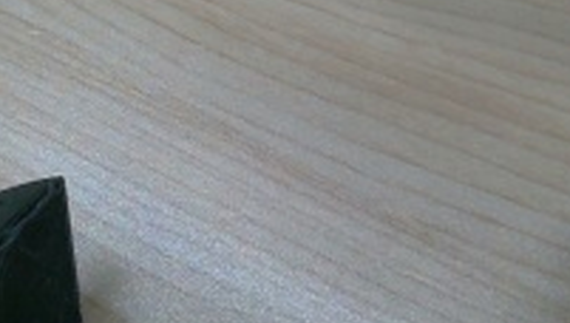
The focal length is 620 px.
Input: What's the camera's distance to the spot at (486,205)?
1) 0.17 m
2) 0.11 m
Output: 2) 0.11 m
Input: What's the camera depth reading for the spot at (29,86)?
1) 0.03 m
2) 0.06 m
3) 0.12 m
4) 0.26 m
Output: 3) 0.12 m
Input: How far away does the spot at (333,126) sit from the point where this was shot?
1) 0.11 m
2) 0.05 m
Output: 1) 0.11 m
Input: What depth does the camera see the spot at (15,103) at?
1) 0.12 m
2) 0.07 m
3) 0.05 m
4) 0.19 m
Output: 1) 0.12 m
